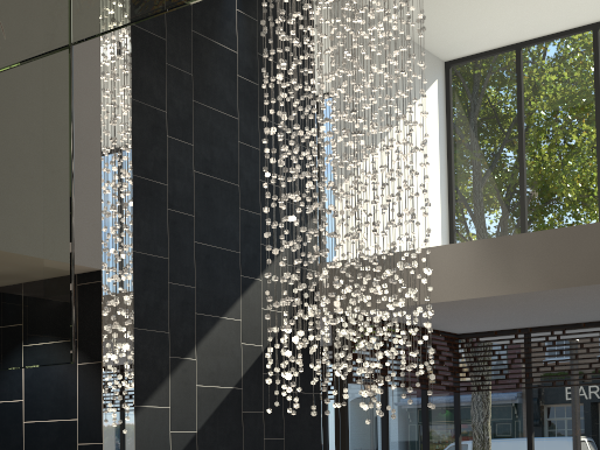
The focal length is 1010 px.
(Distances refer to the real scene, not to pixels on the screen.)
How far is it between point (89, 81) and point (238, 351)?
2364 millimetres

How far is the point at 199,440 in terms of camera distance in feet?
24.9

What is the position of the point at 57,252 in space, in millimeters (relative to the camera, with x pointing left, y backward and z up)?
(428, -1820, -53)

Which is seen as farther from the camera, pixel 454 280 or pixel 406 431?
pixel 406 431

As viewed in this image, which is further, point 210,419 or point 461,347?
point 461,347

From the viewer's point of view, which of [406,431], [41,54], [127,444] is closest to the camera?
[41,54]

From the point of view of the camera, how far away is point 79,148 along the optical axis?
280 inches

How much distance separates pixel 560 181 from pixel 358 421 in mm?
3497

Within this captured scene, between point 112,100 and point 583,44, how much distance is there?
5.66 meters

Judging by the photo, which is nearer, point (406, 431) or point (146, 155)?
point (146, 155)

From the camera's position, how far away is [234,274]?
825cm

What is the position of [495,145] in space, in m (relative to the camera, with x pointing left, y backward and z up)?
(-2.17, -11.37, 0.86)

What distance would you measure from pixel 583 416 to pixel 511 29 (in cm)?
416

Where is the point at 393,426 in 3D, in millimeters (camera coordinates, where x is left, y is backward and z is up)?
(-945, -9933, -2017)

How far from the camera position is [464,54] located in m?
11.7

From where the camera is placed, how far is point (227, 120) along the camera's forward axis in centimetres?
849

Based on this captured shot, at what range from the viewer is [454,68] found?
11.9 m

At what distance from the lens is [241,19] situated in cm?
885

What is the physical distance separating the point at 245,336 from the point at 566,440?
401cm

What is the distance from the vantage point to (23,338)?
1.84 metres

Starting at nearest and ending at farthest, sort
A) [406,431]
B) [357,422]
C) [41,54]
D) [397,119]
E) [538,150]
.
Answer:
[41,54], [397,119], [357,422], [406,431], [538,150]

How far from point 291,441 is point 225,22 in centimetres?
352

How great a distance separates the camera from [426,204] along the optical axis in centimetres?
763
